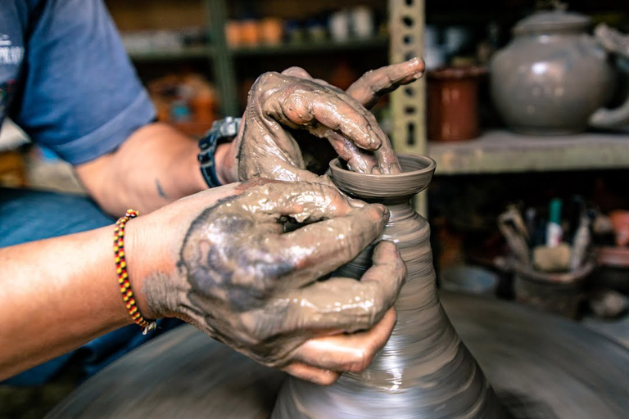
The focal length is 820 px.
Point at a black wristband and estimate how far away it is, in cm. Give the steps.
Location: (210, 145)
Edge pixels: (205, 182), (228, 116)
Span in pixels = sqrt((228 - 205)^2 + (182 - 116)^2) = 70 px
Real span: about 5.4 cm
Depth = focal length * real span / span in pixels = 820 * 5.4 / 70 = 63.3 cm
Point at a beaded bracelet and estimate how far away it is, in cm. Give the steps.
Location: (125, 275)
Edge pixels: (119, 219), (143, 334)
Span in pixels = sqrt((143 - 119)^2 + (334 - 219)^2) = 117 px
Real span: about 7.0 cm
Depth = focal length * real span / span in pixels = 820 * 7.0 / 117 = 49.1 cm
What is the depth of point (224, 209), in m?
0.470
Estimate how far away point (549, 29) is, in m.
0.835
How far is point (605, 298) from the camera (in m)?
0.897
